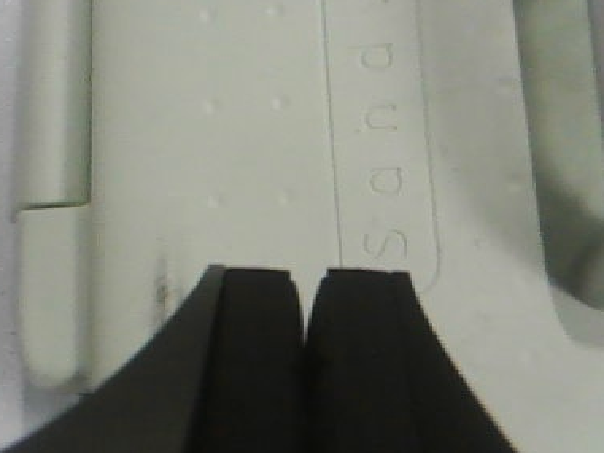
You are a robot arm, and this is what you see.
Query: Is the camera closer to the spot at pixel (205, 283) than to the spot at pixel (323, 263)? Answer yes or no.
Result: yes
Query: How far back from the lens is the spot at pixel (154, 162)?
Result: approximately 222 mm
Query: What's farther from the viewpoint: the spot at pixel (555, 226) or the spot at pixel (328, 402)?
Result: the spot at pixel (555, 226)
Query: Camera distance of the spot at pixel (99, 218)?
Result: approximately 226 mm
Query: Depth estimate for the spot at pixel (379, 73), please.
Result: approximately 237 mm
